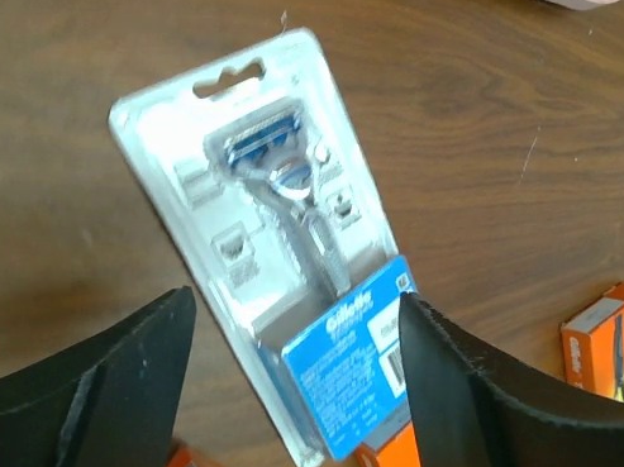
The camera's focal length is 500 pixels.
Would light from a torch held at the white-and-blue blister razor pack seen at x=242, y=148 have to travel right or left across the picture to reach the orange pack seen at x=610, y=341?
Right
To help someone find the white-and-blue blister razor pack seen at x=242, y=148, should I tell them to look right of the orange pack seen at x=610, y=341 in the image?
No
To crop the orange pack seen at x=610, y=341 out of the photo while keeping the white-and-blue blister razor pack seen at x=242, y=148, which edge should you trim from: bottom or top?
Bottom
